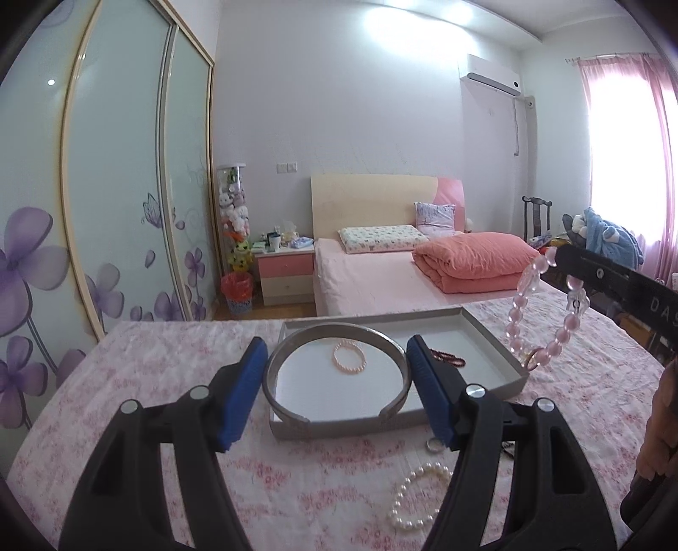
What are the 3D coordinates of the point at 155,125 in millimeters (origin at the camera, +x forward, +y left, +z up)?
(1019, 1039, 858)

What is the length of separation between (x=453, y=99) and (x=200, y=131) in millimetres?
2410

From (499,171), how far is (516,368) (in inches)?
114.58

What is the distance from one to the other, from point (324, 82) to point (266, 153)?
0.844 meters

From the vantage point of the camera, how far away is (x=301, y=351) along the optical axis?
0.391 m

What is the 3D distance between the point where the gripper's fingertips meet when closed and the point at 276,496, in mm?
184

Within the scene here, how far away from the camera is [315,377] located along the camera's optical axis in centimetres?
33.8

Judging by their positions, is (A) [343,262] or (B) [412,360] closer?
(B) [412,360]

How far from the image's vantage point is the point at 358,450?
8.97 inches

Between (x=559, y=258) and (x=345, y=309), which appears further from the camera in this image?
(x=345, y=309)

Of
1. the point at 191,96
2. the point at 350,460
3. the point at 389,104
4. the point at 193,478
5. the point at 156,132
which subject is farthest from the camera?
the point at 389,104

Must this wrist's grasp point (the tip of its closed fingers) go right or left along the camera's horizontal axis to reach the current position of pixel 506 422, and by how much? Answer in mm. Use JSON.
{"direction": "right", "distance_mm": 54}

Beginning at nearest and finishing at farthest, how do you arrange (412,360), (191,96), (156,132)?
(412,360) < (156,132) < (191,96)

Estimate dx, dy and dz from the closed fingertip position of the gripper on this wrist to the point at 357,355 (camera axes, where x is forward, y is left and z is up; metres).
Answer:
(0.251, -0.029, -0.085)

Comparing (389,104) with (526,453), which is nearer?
(526,453)

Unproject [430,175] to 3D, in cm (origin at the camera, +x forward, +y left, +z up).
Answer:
(227.5, -88.9, 97.5)

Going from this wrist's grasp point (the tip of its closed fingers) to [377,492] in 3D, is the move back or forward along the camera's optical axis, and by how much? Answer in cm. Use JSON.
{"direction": "forward", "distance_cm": 4.7}

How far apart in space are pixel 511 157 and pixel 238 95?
2.968m

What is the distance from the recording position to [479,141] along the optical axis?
2.205 meters

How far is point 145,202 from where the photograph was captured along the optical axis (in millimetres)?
1051

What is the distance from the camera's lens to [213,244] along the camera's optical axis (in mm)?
2091

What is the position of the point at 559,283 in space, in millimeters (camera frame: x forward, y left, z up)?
(1815, -2118, -65)

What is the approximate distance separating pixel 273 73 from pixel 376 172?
1.351 meters

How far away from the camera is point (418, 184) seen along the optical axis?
2211 millimetres

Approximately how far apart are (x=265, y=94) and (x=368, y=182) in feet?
4.061

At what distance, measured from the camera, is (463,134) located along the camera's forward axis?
2.164m

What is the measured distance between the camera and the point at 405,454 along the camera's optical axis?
0.716ft
